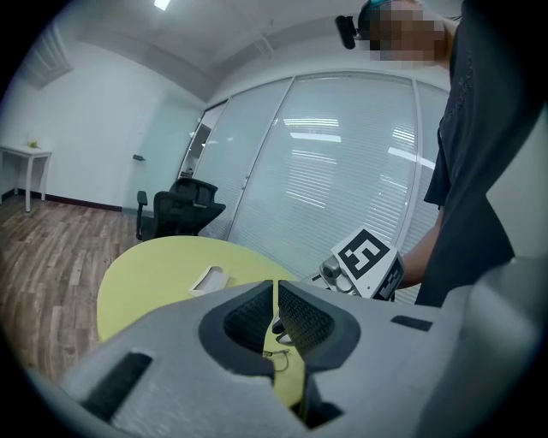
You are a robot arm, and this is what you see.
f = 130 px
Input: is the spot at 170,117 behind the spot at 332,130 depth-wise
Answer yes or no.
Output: yes
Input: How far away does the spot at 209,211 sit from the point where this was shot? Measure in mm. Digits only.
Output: 878
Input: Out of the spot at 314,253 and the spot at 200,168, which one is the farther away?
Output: spot at 200,168
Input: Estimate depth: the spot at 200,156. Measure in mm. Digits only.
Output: 1625
